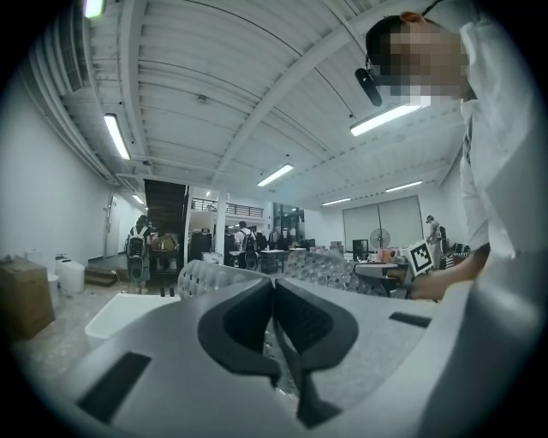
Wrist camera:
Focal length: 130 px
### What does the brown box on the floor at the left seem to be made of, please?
It seems to be made of cardboard.

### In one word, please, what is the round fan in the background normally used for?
Cooling

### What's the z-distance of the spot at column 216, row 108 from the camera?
Seen from the camera, the spot at column 216, row 108 lies at a depth of 1.39 m.

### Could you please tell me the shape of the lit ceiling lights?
The lit ceiling lights are long, narrow rectangles.

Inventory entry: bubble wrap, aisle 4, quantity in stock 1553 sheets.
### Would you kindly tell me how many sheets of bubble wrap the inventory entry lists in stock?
The entry lists 1553 sheets in stock.

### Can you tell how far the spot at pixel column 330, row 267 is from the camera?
The camera sees the spot at pixel column 330, row 267 at a depth of 0.29 m.

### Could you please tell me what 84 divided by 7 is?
84 divided by 7 is 12.

